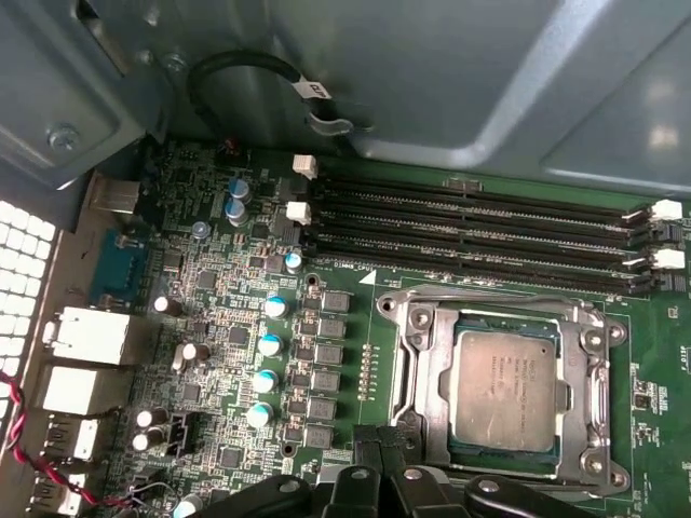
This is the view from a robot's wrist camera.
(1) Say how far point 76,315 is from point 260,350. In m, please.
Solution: 0.06 m
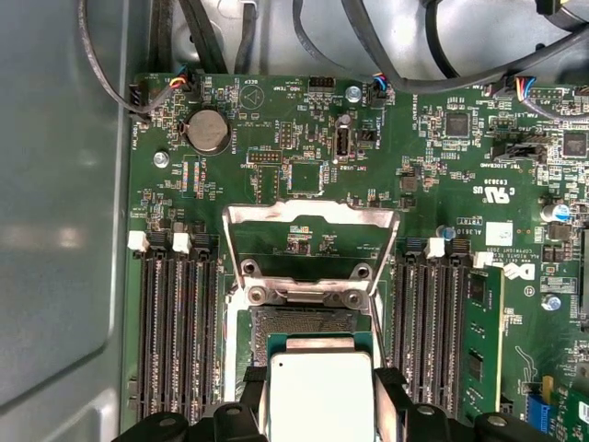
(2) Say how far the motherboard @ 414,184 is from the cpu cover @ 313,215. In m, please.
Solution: 0.05 m
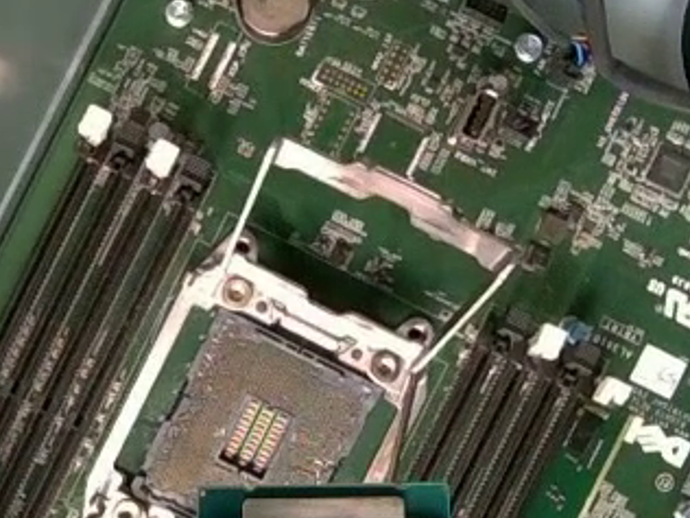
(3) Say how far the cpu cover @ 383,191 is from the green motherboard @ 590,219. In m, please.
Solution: 0.06 m
